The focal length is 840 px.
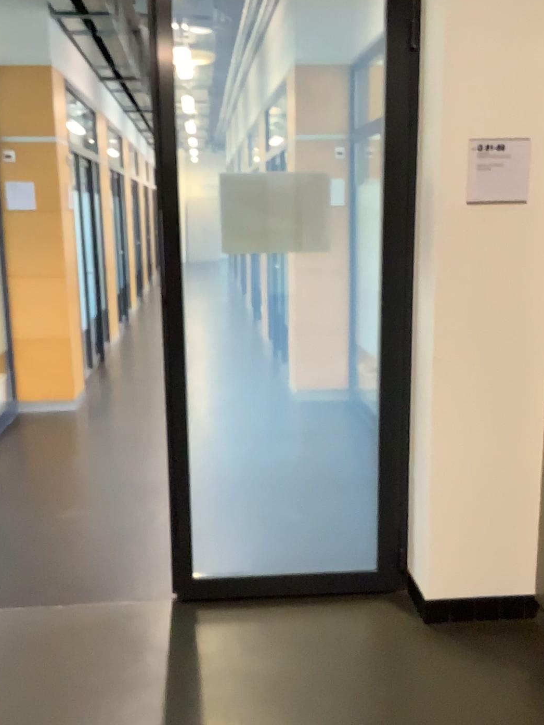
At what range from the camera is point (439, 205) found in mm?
2941

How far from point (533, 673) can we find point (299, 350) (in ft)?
4.65

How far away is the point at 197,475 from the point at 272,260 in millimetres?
903

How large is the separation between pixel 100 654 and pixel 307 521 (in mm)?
980

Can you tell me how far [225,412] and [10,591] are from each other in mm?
1209

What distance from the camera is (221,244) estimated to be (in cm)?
318

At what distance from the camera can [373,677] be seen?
9.25ft

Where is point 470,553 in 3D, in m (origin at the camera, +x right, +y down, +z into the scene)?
(0.76, 0.73, 3.19)

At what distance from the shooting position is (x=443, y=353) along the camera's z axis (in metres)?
3.01

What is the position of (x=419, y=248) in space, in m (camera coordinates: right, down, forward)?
(0.55, -0.42, 3.14)

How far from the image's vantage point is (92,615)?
3.29 meters

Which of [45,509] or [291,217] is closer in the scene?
[291,217]

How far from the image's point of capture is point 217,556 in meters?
3.50

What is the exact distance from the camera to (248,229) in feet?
10.4

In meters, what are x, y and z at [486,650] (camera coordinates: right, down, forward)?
(0.77, 1.03, 3.00)

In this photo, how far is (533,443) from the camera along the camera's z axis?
3.14m

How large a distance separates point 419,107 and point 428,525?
1.54 m

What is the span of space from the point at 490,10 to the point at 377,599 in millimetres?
2242

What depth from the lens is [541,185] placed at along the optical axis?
9.72ft
